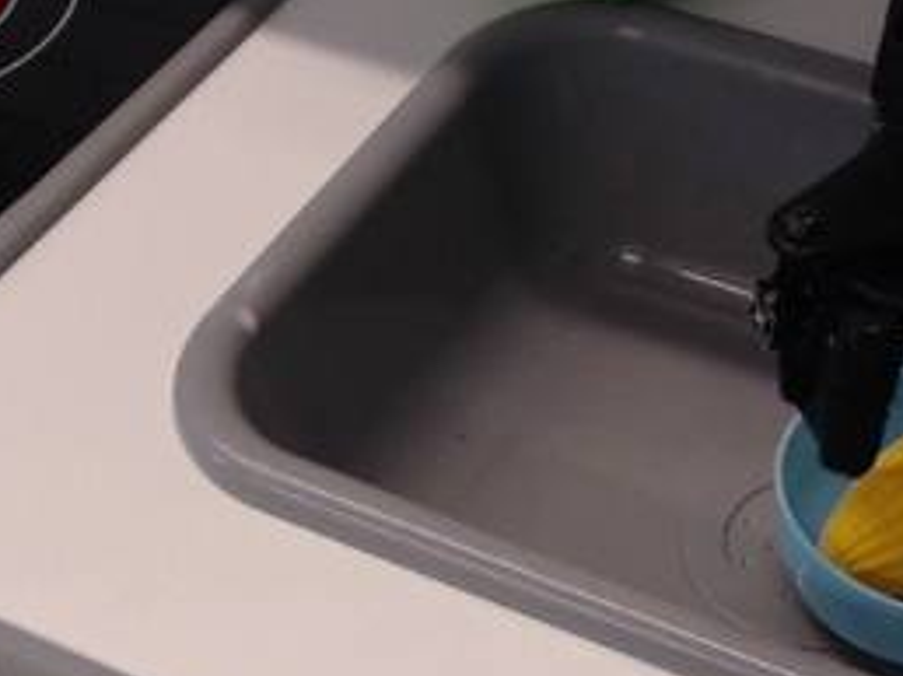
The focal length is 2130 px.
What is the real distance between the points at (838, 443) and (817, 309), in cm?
3.3
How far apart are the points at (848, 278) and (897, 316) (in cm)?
1.3
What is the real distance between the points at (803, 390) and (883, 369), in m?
0.037
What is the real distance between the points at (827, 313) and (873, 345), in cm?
1.0
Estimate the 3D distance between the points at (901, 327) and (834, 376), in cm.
1.6
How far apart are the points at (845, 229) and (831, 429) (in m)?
0.046
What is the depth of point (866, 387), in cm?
40.9
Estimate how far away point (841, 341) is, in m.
0.399
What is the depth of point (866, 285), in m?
0.400
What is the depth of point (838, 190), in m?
0.397
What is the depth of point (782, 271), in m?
0.396
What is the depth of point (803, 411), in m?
0.445
